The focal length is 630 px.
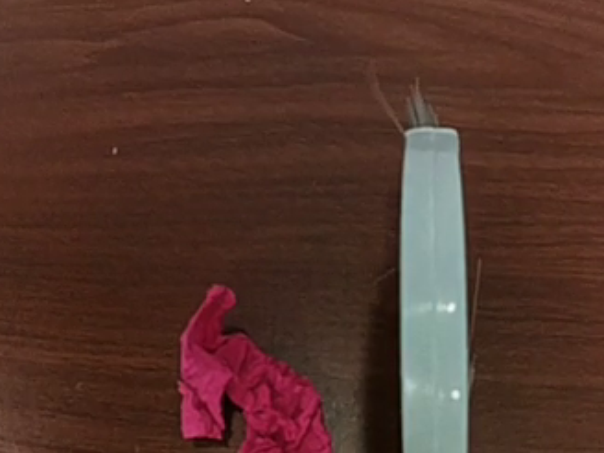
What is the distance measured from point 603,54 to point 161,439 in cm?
24.1

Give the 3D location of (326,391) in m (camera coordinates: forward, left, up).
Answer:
(0.193, -0.007, -0.052)

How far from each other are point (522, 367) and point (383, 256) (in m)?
0.06

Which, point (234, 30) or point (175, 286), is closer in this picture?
point (175, 286)

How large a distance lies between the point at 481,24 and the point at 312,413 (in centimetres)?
18.2

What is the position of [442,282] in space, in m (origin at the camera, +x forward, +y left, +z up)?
(0.089, -0.020, -0.008)

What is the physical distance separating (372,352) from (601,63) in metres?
0.17

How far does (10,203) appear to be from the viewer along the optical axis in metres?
0.23

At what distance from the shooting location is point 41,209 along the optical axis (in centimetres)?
22.7

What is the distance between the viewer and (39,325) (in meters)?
0.21

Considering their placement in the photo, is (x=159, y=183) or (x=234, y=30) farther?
(x=234, y=30)

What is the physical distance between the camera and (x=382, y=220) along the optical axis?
0.719 ft

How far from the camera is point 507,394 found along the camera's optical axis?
0.622 feet

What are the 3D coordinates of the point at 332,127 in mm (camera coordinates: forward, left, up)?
(237, -11, 37)

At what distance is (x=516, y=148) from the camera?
0.23m

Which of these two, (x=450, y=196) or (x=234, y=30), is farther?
(x=234, y=30)

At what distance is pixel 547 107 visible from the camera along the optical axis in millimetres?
240

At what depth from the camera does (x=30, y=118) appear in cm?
24.6

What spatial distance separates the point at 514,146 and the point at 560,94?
0.04 metres

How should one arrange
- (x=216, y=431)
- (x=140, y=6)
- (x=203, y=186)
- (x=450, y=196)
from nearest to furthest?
(x=450, y=196), (x=216, y=431), (x=203, y=186), (x=140, y=6)

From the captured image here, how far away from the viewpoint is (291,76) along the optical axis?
0.25 m

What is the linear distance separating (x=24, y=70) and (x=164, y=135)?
0.269 ft

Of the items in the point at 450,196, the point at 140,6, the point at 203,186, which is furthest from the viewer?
the point at 140,6
